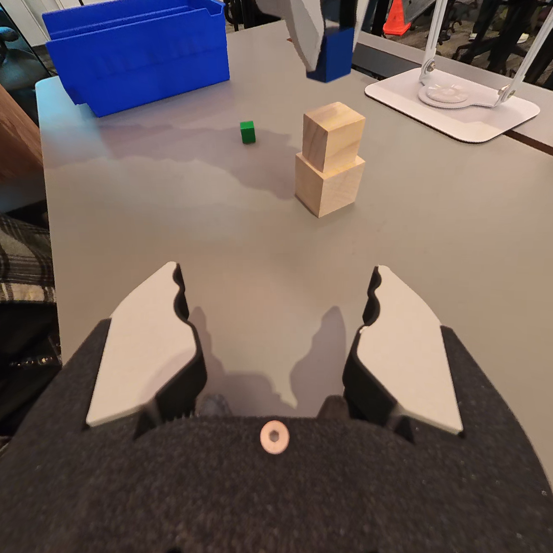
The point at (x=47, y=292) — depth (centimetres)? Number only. 28.5
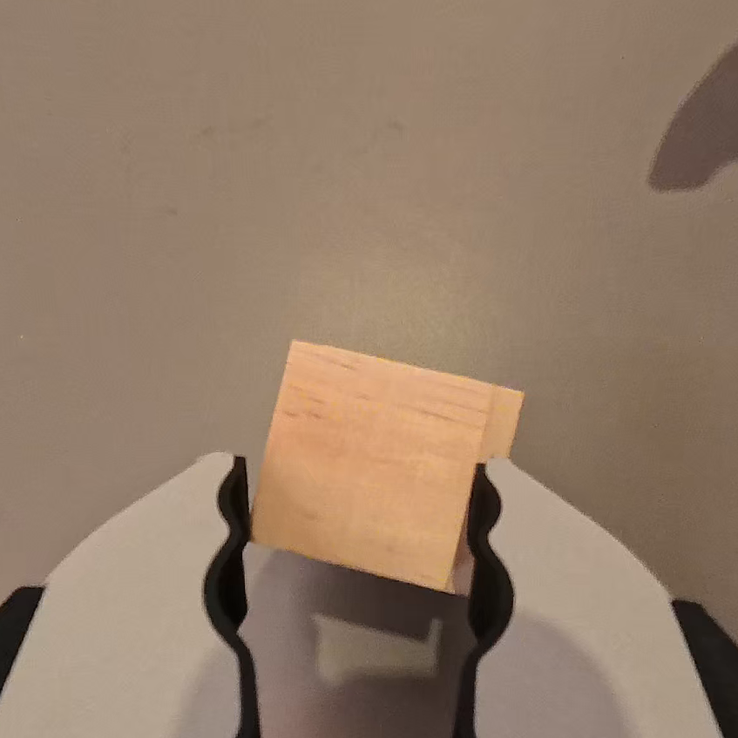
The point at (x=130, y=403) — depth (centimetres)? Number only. 22.4
